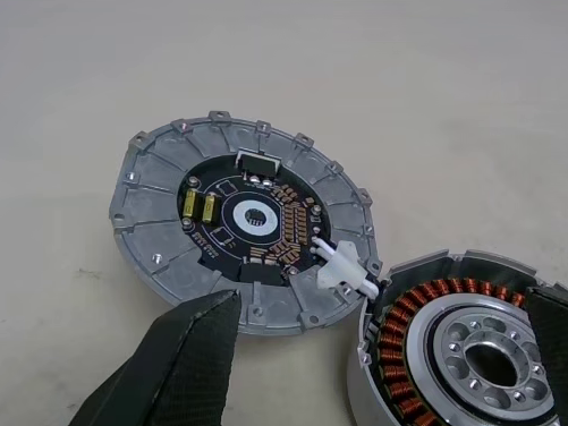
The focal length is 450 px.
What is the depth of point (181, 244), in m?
0.124
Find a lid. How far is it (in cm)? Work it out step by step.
Location: (228, 204)
Edge pixels: (118, 183), (380, 268)
Size in pixels = sqrt((380 - 118)^2 + (268 - 183)^2) = 275 px
Physical size: about 8.3 cm
Distance from the camera = focal length * physical size / size in pixels = 450 * 8.3 / 275 = 13.6 cm
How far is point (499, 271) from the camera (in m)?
0.165
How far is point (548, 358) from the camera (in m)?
0.092
